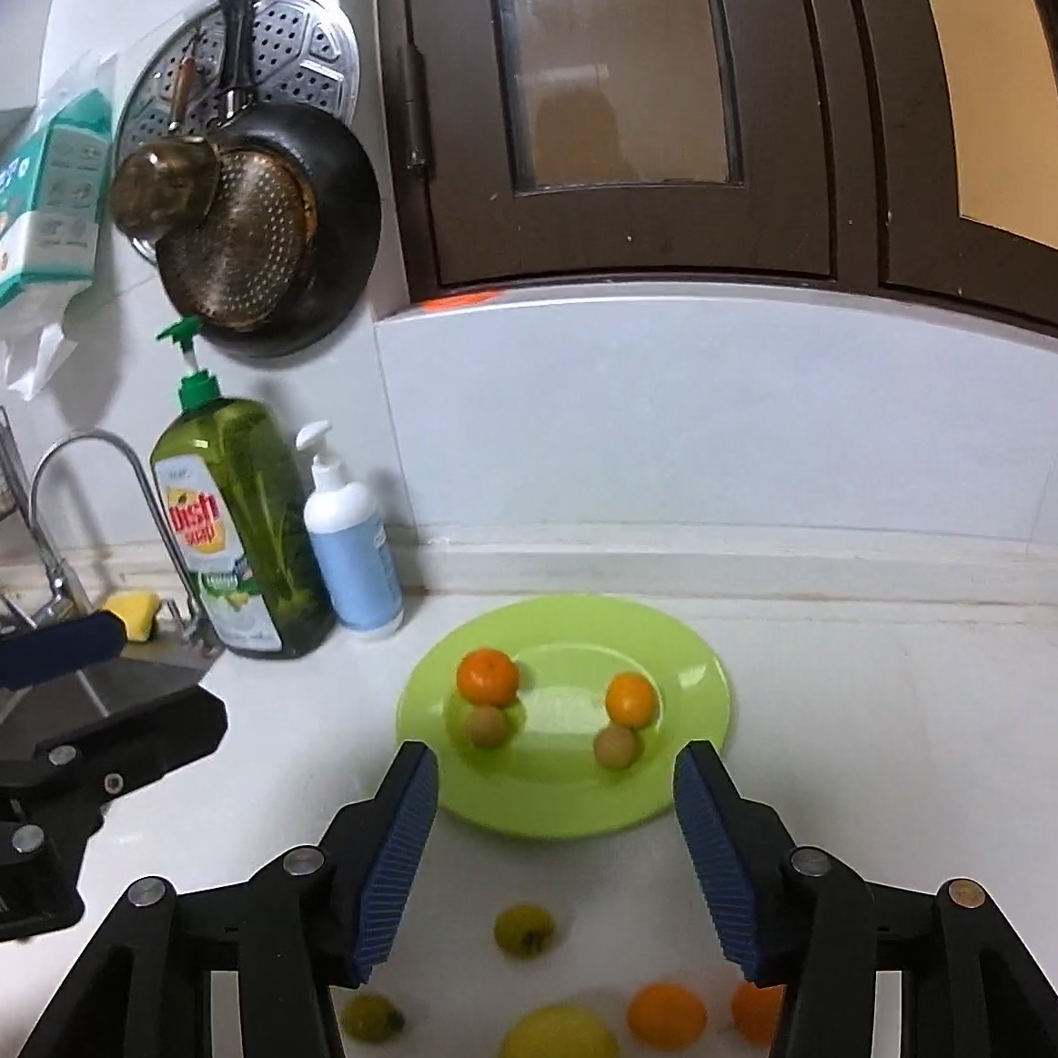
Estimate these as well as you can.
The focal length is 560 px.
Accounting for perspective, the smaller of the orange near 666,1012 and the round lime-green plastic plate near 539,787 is the orange.
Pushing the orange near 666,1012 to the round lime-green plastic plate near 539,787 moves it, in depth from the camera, farther
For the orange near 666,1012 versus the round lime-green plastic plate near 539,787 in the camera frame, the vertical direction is down.
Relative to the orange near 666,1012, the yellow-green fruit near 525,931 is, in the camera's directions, 61 mm to the left, 21 mm up and 41 mm forward.
